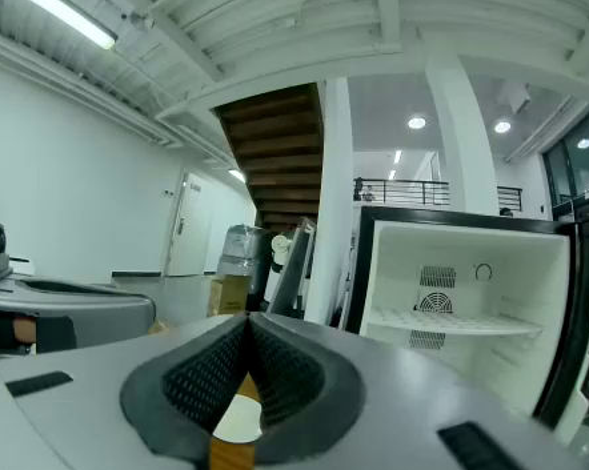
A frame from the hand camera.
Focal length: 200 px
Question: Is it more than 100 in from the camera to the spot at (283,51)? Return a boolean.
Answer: false

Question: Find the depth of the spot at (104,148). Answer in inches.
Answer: roughly 81.7 in

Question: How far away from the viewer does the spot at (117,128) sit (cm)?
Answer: roughly 219.3 cm

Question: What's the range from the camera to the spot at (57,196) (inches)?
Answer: roughly 61.3 in

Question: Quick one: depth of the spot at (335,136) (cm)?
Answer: roughly 171.8 cm

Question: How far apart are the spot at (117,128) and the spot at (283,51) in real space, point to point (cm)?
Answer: roughly 285.8 cm

